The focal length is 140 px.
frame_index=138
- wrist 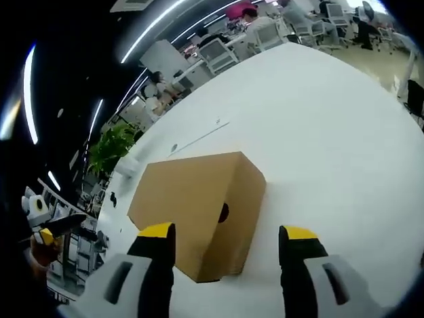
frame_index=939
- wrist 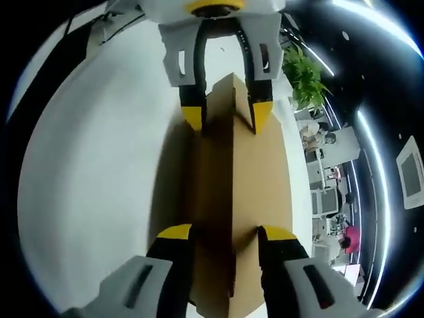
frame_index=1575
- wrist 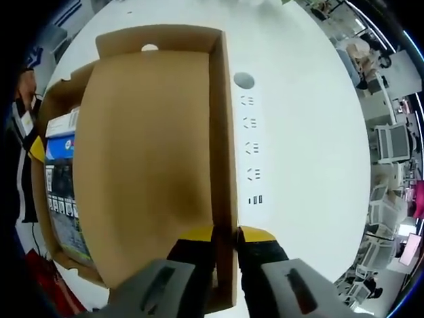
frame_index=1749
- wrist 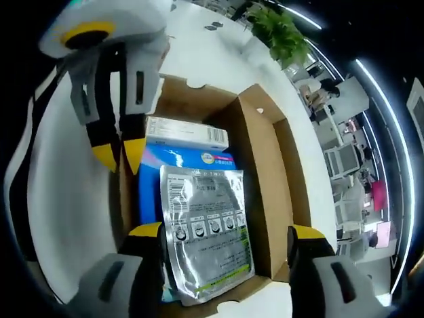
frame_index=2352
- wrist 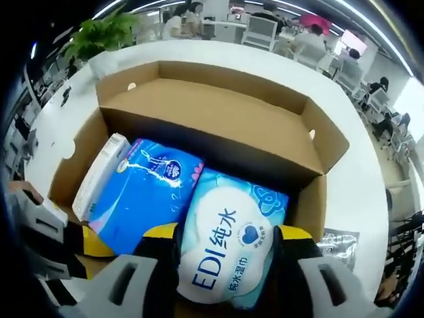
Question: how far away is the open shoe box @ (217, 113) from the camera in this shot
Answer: 15.2 centimeters.

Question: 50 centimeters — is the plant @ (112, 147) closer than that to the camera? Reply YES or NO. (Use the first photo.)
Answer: NO.

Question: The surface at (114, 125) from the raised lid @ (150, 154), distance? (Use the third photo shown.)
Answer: 6.3 centimeters.

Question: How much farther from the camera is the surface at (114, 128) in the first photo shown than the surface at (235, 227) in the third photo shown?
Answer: 56.6 centimeters.

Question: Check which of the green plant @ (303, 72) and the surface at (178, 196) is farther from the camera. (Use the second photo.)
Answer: The green plant @ (303, 72).

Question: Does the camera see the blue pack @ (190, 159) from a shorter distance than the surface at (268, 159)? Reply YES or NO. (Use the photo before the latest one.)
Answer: YES.

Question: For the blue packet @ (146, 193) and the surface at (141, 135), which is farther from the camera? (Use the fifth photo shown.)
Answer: The surface at (141, 135).

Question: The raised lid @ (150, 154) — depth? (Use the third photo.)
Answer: 14.1 centimeters.

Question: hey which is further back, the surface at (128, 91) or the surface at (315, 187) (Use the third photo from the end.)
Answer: The surface at (315, 187).

